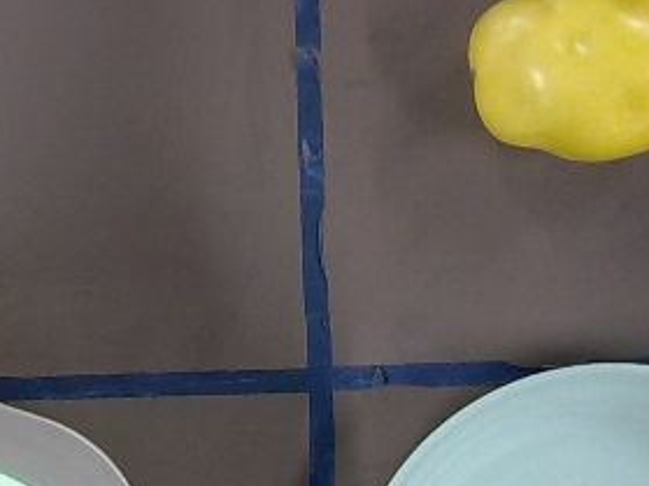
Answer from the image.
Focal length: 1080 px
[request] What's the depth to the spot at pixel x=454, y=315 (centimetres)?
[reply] About 45 centimetres from the camera.
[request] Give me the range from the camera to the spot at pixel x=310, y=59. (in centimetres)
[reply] Roughly 45 centimetres from the viewpoint.
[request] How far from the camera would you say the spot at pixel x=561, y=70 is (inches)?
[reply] It's roughly 16 inches from the lens.
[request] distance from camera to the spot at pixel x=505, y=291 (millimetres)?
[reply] Somewhere near 449 millimetres.
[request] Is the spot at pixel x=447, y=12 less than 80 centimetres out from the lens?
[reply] Yes.
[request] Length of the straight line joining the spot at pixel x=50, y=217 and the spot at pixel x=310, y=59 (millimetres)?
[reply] It comes to 124 millimetres.
